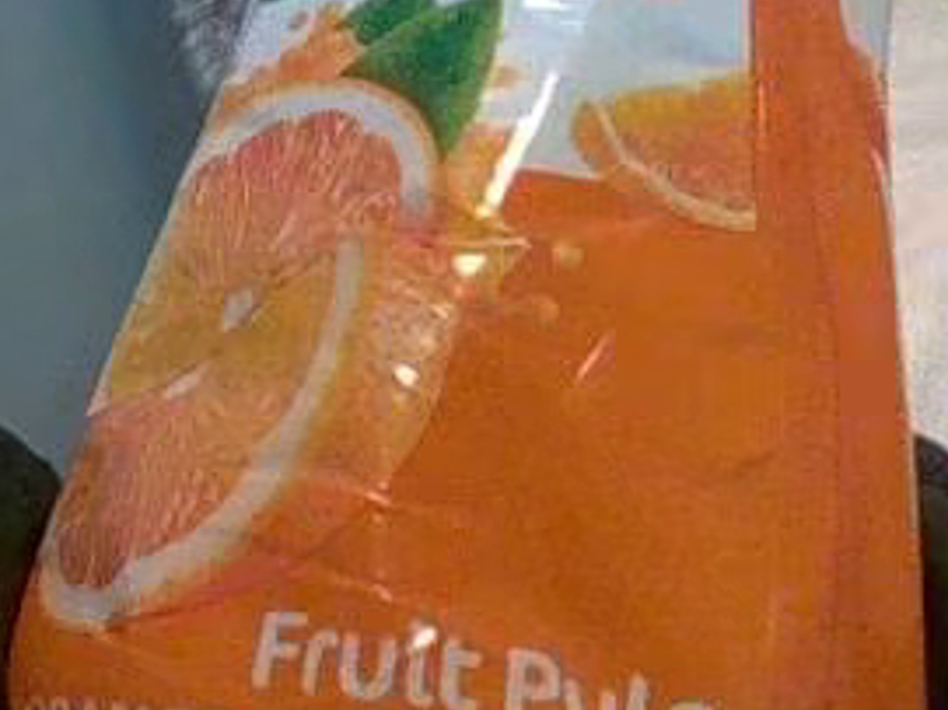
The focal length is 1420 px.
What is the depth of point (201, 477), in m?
0.073
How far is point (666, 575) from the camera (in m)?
0.066
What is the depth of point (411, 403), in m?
0.070
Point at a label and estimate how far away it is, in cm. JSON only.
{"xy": [470, 690], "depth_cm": 6.3}
